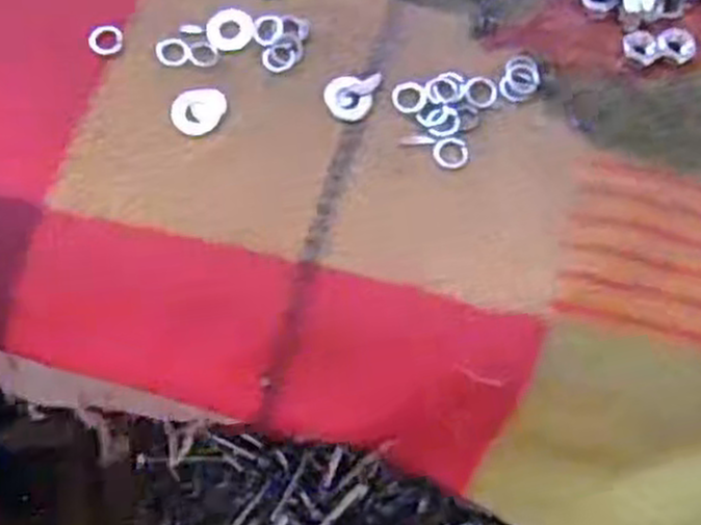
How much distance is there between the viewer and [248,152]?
286 mm

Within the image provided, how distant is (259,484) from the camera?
585mm

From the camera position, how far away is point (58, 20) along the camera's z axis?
29.8 centimetres

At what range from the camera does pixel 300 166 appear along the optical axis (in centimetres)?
28.5

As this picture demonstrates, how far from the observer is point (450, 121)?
0.291 metres

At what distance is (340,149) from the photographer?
11.30 inches

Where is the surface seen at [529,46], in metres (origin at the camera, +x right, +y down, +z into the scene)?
(0.065, -0.079, 0.297)

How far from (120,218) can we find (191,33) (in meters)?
0.074

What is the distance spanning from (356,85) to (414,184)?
0.042 metres

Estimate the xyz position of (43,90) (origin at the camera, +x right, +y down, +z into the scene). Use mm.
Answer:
(-110, -61, 289)

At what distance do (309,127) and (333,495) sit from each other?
366 mm

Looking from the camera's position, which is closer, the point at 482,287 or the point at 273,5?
the point at 482,287

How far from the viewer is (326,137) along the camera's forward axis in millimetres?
288

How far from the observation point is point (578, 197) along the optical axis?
0.285m

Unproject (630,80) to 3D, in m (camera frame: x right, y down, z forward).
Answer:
(0.102, -0.066, 0.297)

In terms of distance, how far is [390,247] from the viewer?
278mm

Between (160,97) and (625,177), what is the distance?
165 millimetres

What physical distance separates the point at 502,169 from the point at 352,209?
5.4 cm
